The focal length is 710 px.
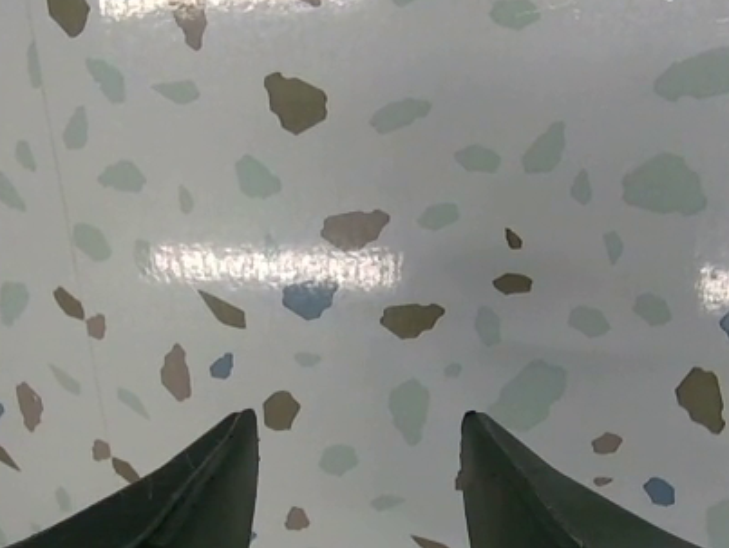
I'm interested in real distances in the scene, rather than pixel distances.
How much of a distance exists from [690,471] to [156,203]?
17.7cm

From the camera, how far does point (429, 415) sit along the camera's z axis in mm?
215

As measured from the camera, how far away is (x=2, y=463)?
283 mm

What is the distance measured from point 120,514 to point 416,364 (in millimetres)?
134

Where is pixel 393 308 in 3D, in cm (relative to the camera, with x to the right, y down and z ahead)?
(0.8, 1.0, 20.9)

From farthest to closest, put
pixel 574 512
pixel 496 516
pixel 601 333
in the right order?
pixel 601 333 → pixel 496 516 → pixel 574 512

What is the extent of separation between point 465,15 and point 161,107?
3.65 inches

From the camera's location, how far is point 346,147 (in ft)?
0.659

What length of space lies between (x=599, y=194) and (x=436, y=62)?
0.053 m

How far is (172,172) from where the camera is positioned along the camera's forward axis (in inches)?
8.68

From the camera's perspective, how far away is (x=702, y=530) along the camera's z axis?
197 millimetres

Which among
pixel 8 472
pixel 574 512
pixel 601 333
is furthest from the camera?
pixel 8 472

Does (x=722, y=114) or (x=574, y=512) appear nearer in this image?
(x=574, y=512)

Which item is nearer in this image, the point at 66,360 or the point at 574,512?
the point at 574,512

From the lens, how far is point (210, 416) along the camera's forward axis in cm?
24.2

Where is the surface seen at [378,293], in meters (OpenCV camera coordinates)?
(0.004, 0.006, 0.209)

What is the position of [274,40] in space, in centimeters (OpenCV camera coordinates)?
(-2.5, -6.3, 19.9)

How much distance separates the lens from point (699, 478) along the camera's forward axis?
193 mm

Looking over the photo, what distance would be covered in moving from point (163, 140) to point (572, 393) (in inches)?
5.57

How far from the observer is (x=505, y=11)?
0.586 ft

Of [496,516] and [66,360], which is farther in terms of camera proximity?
[66,360]

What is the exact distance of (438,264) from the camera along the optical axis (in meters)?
0.202

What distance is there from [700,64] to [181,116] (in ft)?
0.457
